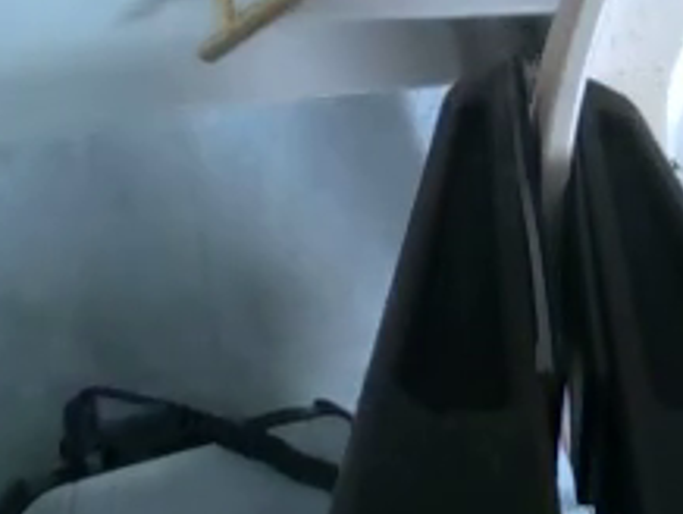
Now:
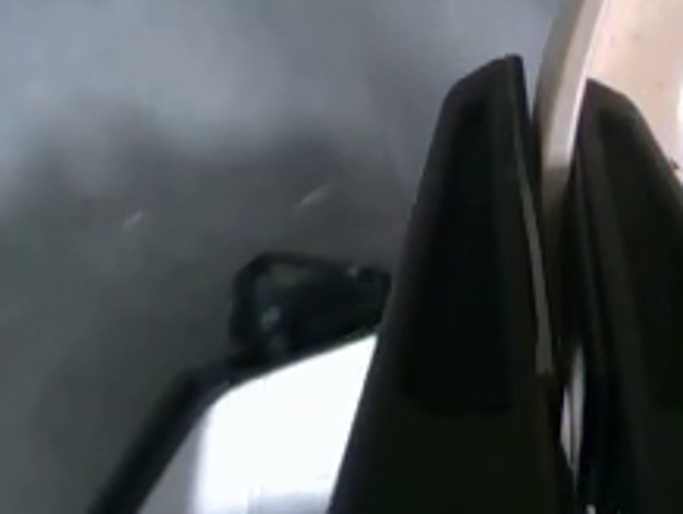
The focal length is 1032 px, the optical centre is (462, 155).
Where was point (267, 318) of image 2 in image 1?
[89, 441]
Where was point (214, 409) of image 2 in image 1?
[39, 507]
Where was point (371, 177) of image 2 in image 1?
[194, 339]
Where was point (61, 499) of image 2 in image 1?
out of view
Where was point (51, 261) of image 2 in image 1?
out of view
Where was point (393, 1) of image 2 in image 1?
[226, 198]
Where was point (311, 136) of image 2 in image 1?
[147, 303]
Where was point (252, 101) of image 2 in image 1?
[100, 272]
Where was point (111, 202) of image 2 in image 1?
out of view
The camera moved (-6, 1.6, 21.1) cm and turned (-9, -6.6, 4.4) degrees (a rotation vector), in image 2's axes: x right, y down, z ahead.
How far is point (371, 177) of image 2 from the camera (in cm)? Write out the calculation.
Same point in image 1: (194, 339)
Lens distortion: small
Corrected for the turn = (194, 339) rotated by (9, 6.6, -4.4) degrees = (329, 187)
Disparity in x = 329 - 371 = -42 px
Pixels from centre = 329 - 462 = -133 px
Depth = (focal length * move right - pixels from centre * move ahead) / disparity = (1032 * (-6) - (-133) * 21.1) / (-42) = (-6192 - (-2806.3)) / (-42) = -3385.7 / (-42) = 80.6 cm
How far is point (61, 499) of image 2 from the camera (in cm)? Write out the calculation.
Same point in image 1: out of view, so can't triangulate
Depth ≈ 70.9 cm
